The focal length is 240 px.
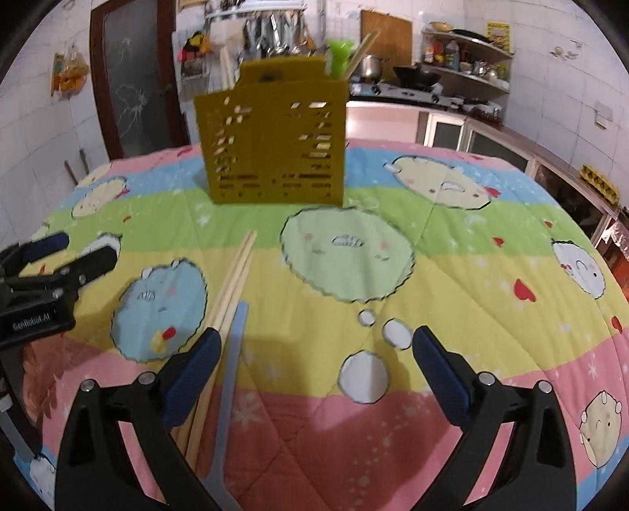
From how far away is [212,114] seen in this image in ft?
0.628

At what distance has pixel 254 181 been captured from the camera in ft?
0.783

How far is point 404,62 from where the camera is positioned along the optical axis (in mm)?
1251

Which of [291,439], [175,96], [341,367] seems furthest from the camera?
[175,96]

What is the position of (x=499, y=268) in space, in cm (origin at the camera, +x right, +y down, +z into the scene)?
(16.3, 0.9, 16.9)

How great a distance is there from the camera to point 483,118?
119.5cm

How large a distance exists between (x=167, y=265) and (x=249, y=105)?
164 millimetres

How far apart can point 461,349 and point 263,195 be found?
0.229 meters

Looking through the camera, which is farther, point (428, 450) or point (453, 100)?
point (453, 100)

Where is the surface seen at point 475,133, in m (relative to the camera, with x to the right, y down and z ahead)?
(0.978, -0.766, 1.100)

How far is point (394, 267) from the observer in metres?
0.181

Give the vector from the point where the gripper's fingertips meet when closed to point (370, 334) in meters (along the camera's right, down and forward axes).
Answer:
(0.033, 0.011, 0.013)

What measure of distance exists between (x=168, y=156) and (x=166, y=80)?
1.230 m

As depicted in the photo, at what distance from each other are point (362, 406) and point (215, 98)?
269 millimetres

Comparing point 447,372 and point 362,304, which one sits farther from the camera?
point 362,304

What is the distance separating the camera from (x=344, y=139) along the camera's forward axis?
8.06 inches

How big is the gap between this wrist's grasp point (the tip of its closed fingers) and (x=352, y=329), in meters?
0.028

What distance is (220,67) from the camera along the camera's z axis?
1.039 meters

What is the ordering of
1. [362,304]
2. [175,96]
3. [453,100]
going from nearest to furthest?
[362,304]
[175,96]
[453,100]

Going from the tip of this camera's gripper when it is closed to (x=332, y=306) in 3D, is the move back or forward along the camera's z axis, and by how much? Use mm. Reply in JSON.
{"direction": "forward", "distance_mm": 29}

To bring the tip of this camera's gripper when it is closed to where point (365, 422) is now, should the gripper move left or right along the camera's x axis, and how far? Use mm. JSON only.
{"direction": "right", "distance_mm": 25}

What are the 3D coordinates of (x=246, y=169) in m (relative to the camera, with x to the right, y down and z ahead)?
(-0.071, -0.091, 0.231)

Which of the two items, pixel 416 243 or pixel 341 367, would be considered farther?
pixel 416 243

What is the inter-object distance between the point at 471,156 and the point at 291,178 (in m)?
0.373

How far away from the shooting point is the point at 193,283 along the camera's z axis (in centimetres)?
17.2

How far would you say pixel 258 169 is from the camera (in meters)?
0.230

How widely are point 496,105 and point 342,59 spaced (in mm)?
1946
